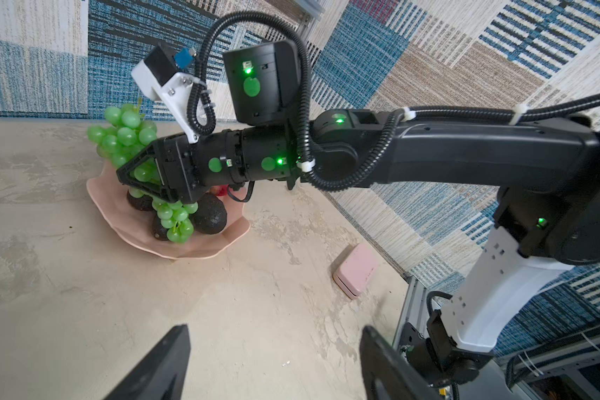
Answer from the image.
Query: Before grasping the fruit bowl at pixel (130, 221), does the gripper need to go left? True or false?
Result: true
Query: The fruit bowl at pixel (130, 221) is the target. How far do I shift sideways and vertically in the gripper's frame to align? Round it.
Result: left 0.21 m, down 0.09 m
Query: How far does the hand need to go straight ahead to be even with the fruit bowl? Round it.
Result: roughly 0.25 m
